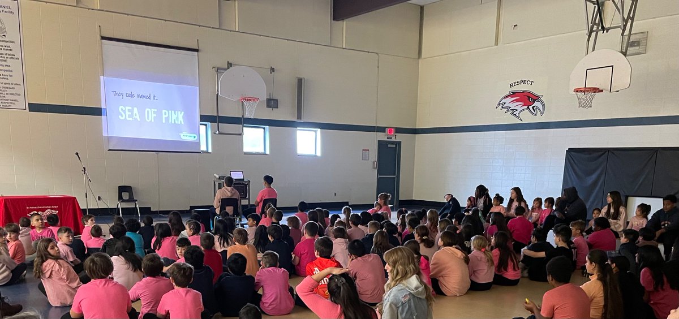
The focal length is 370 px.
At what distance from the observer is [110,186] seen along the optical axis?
824 centimetres

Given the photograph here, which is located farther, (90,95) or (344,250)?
(90,95)

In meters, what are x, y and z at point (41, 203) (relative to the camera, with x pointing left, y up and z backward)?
(4.98, -0.74, -6.13)

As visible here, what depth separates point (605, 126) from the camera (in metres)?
8.30

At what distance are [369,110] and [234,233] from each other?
8.01 m

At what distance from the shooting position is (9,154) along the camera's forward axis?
293 inches

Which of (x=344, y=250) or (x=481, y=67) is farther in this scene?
(x=481, y=67)

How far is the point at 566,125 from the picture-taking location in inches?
350

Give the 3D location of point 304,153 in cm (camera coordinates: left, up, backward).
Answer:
(99, 17, -1043)

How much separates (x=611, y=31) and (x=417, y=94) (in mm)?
5195

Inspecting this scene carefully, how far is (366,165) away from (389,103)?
206 cm

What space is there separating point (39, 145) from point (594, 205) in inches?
478

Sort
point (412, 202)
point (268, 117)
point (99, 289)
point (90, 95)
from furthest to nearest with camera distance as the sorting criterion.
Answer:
point (412, 202)
point (268, 117)
point (90, 95)
point (99, 289)

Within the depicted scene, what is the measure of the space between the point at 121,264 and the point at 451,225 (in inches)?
146

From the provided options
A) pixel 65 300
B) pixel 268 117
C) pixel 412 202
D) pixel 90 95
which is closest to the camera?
pixel 65 300

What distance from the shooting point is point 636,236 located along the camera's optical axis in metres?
4.34

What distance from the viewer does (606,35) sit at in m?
8.28

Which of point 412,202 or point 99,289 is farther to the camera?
point 412,202

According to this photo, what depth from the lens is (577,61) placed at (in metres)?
8.57

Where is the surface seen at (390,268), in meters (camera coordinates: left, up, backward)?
(-0.32, -0.69, -2.32)

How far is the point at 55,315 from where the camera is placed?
3344mm

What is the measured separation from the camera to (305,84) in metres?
10.2

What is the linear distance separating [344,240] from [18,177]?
7.47 meters
